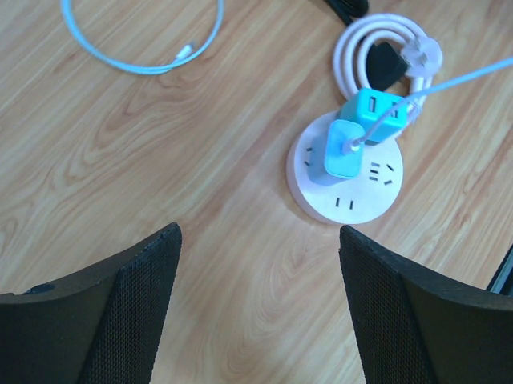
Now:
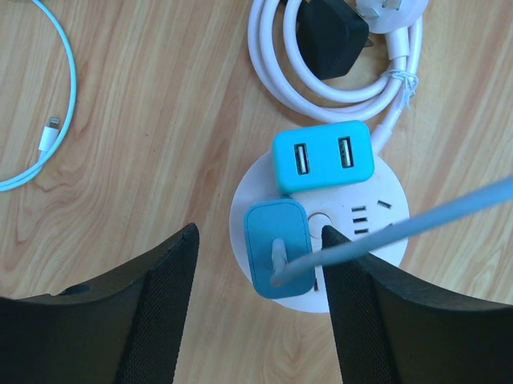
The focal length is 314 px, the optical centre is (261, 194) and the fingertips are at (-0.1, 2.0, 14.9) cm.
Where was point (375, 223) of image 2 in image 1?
[382, 177]
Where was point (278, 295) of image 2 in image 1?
[338, 168]
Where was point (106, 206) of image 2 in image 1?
[203, 112]
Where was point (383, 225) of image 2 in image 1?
[386, 180]
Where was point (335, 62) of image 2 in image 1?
[382, 79]
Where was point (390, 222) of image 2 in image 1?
[390, 179]
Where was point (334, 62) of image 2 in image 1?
[382, 78]
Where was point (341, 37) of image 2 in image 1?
[392, 65]
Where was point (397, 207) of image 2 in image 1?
[397, 172]
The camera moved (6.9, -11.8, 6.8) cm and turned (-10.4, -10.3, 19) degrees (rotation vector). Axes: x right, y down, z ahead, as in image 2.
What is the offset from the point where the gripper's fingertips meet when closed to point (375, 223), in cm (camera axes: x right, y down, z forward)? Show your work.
Same point in image 1: (382, 177)
Lens distortion: small
Corrected for the turn = (382, 177) rotated by (10.4, 10.3, -19) degrees = (434, 61)
Disparity in y = 61 - 223 = -162 px
Pixels from centre = 61 - 194 = -133 px
Depth = (focal length · move down - pixels from centre · move ahead) / disparity = (314 · (-11.8) - (-133) · 6.8) / (-162) = (-3705.2 - (-904.4)) / (-162) = -2800.8 / (-162) = 17.3 cm
Right of the camera = (x - centre x) · depth / focal length = (375 - 261) · 17.3 / 314 = 6.3 cm
Down from the camera = (y - centre y) · depth / focal length = (223 - 194) · 17.3 / 314 = 1.6 cm
Offset = (right, down, depth) - fingertips = (6.3, 1.6, 17.3) - (-0.1, 2.0, 14.9) = (6.4, -0.4, 2.4) cm
Between the fingers? no
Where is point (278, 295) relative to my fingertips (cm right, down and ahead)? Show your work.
Same point in image 1: (338, 168)
Lens distortion: small
Corrected for the turn = (338, 168) rotated by (10.4, 10.3, -19) degrees = (381, 70)
Disparity in y = 70 - 295 = -225 px
Pixels from centre = 70 - 194 = -124 px
Depth = (focal length · move down - pixels from centre · move ahead) / disparity = (314 · (-11.8) - (-124) · 6.8) / (-225) = (-3705.2 - (-843.2)) / (-225) = -2862 / (-225) = 12.7 cm
Right of the camera = (x - centre x) · depth / focal length = (278 - 261) · 12.7 / 314 = 0.7 cm
Down from the camera = (y - centre y) · depth / focal length = (295 - 194) · 12.7 / 314 = 4.1 cm
Offset = (right, down, depth) - fingertips = (0.7, 4.1, 12.7) - (-0.1, 2.0, 14.9) = (0.8, 2.1, -2.2) cm
Between the fingers? maybe
